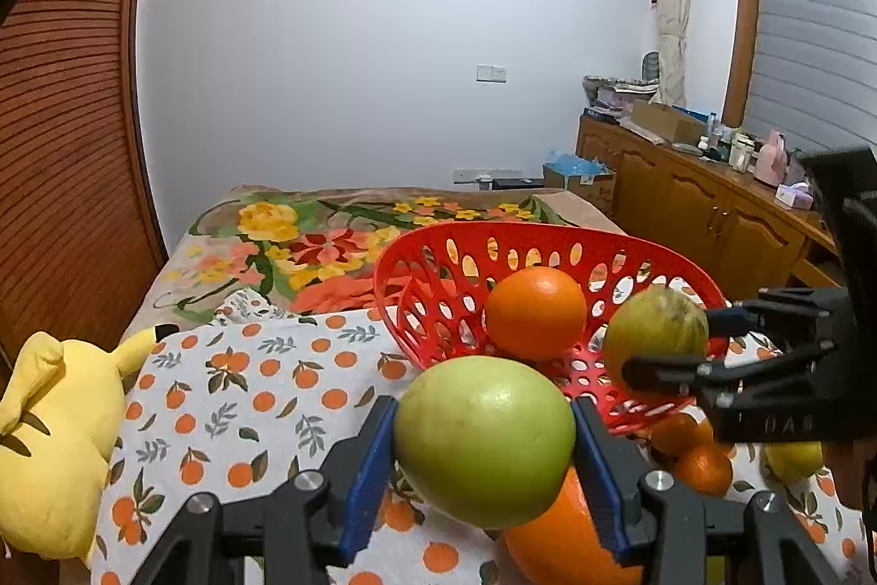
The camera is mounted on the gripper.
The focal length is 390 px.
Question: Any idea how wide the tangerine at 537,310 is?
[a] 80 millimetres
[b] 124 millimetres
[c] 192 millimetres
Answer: a

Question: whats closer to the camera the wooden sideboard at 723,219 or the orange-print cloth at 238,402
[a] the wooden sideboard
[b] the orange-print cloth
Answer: b

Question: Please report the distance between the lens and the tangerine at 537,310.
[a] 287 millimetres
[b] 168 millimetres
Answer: a

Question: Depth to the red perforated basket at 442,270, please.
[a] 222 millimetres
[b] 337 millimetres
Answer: b

